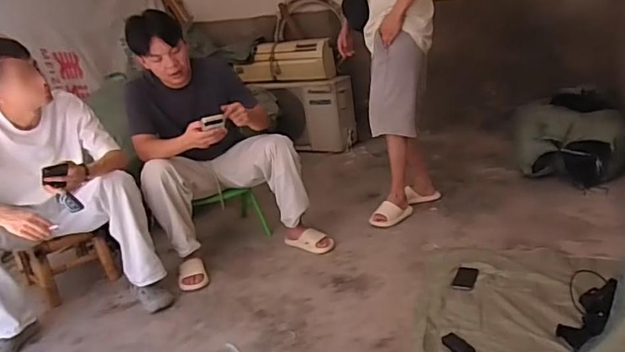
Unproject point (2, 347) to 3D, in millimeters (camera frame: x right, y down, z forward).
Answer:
(-1024, 578, 1754)

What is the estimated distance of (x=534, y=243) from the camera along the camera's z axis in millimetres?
2043

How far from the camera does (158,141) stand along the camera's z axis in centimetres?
204.6

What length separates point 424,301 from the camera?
5.435 ft

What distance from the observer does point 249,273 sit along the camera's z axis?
6.994ft

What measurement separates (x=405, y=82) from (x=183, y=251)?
3.955 feet

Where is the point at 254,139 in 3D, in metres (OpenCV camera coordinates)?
(-0.246, -0.157, 2.253)

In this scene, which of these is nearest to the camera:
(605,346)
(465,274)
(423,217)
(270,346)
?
(605,346)

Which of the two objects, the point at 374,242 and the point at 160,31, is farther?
the point at 374,242

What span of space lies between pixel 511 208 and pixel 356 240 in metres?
0.784

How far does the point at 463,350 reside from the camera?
4.705 ft

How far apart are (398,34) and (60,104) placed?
137.1 centimetres

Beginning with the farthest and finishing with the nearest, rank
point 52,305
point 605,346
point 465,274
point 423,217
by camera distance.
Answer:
point 423,217 > point 52,305 > point 465,274 > point 605,346

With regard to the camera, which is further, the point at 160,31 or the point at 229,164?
the point at 229,164

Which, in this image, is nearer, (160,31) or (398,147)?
(160,31)

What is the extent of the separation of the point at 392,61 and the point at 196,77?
2.814 feet

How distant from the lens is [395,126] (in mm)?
2280

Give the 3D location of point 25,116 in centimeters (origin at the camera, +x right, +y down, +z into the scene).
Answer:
(-99.7, -20.5, 187.9)

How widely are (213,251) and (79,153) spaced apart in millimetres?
725

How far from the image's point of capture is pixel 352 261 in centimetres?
210.9

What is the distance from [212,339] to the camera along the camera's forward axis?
1698 millimetres

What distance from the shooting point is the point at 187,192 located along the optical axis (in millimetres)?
2096

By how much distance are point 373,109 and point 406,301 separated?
957 mm
